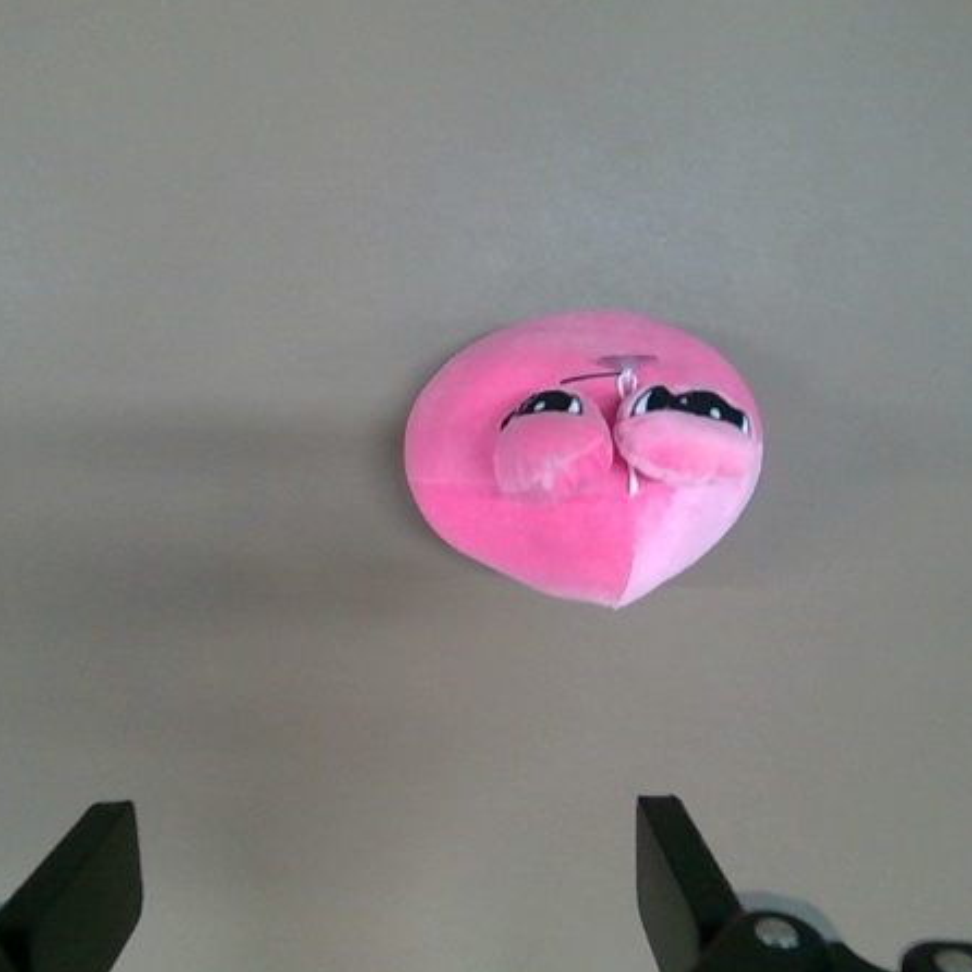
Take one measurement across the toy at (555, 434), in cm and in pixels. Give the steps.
Real span ≈ 16.7 cm
Endpoints: (433, 379), (736, 517)
Apparent span = sqrt((736 - 433)^2 + (517 - 379)^2) = 333 px
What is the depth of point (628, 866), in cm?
58.3
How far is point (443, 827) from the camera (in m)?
0.584
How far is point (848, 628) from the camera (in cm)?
53.7
